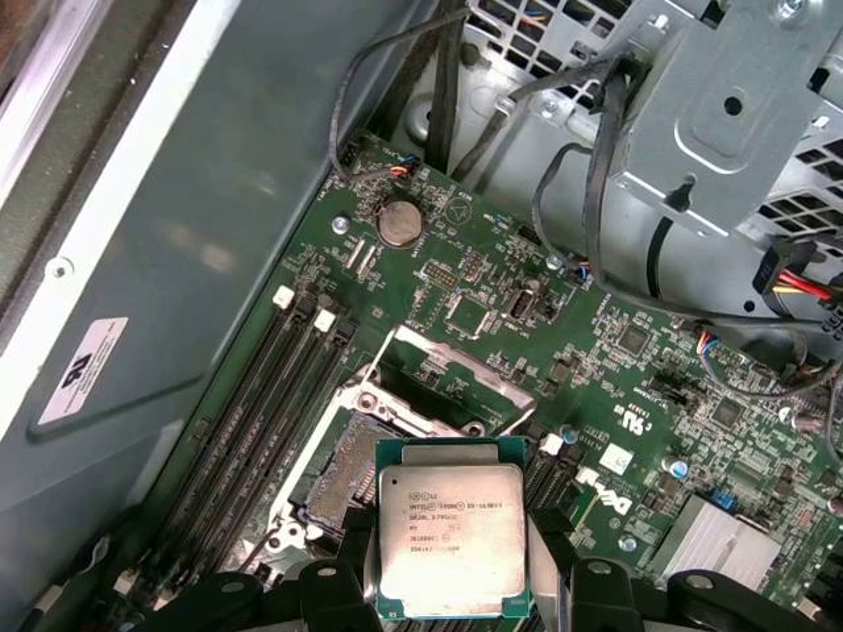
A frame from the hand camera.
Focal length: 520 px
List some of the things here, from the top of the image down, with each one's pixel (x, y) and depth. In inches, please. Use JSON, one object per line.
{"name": "black cable", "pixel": [435, 24], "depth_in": 8.6}
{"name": "black cable", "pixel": [597, 71], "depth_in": 8.1}
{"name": "black cable", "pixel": [615, 88], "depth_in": 6.9}
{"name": "metal drive bracket", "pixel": [721, 111], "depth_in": 6.3}
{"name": "black cable", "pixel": [441, 131], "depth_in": 9.8}
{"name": "black cable", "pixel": [657, 240], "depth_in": 9.7}
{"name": "black RAM slot", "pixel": [290, 378], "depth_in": 9.5}
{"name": "black cable", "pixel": [817, 381], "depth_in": 9.4}
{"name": "green motherboard", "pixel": [623, 393], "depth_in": 9.7}
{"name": "black RAM slot", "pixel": [261, 477], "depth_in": 9.6}
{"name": "silver heatsink", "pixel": [704, 536], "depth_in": 9.5}
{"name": "metal CPU socket", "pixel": [452, 537], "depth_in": 5.8}

